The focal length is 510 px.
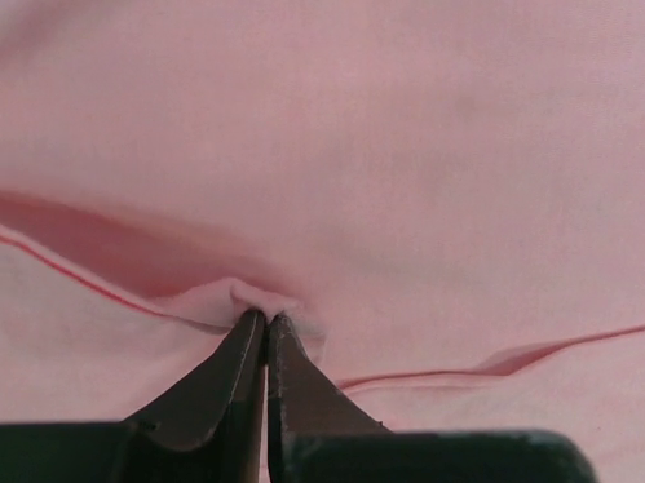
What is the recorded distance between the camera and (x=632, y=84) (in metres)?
0.159

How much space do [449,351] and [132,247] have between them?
11.6cm

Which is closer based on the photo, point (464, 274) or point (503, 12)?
point (503, 12)

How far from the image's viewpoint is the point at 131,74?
13.5cm

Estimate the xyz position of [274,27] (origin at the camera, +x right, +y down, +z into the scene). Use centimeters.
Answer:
(-1.3, -5.8, 13.6)

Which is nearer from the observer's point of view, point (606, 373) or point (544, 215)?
point (544, 215)

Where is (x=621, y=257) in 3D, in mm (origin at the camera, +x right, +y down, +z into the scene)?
(105, 6, 182)

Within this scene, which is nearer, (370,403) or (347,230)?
(347,230)

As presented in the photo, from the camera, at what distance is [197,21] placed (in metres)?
0.133

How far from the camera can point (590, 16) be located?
0.487 feet

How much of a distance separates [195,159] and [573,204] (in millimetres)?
123

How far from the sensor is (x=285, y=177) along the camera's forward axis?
0.152 metres

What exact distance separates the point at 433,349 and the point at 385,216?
56mm

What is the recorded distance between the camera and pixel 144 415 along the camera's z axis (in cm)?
7.4

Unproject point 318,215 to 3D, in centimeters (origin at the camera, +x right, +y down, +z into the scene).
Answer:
(-0.1, -0.8, 15.9)

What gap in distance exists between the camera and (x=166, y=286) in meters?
0.160

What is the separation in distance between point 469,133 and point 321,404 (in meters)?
0.106

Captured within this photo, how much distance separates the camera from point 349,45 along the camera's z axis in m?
0.141

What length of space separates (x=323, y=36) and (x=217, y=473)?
0.120 meters

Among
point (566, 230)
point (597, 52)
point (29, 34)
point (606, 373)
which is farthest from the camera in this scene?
point (606, 373)

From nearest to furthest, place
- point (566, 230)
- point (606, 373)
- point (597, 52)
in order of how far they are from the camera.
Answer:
point (597, 52), point (566, 230), point (606, 373)

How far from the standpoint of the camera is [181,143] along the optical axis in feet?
0.472

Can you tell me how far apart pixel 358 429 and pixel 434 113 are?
10.6cm
